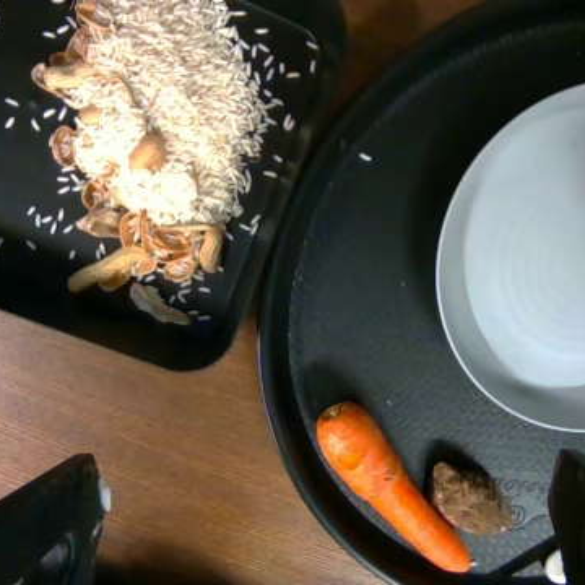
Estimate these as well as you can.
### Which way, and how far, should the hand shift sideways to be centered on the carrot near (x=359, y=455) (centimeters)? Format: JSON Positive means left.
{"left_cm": -1.5}

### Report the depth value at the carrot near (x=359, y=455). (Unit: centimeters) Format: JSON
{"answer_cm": 27.4}

